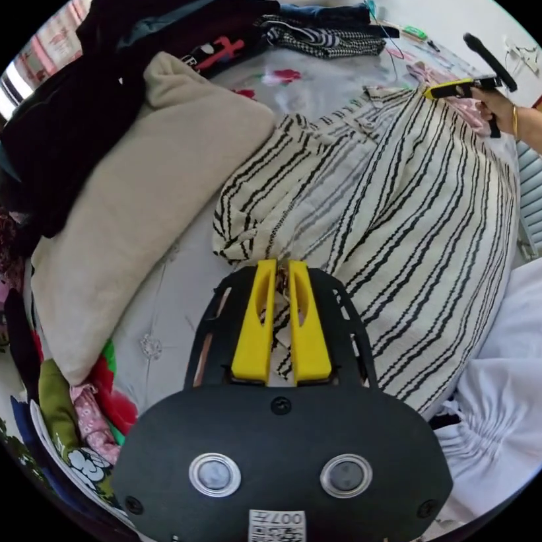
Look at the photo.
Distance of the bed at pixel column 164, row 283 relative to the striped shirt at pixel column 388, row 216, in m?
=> 0.314 m
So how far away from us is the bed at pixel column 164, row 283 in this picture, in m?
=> 0.231 m
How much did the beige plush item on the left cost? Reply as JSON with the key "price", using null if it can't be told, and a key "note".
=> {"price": null, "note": "The price can't be told from the photo."}
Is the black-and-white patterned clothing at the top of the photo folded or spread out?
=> Folded
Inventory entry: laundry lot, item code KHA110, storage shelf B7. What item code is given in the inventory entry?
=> KHA110
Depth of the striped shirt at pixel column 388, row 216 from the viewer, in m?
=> 0.208 m
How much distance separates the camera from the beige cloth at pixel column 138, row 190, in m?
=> 0.202 m
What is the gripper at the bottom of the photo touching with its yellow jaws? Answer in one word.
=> Garment
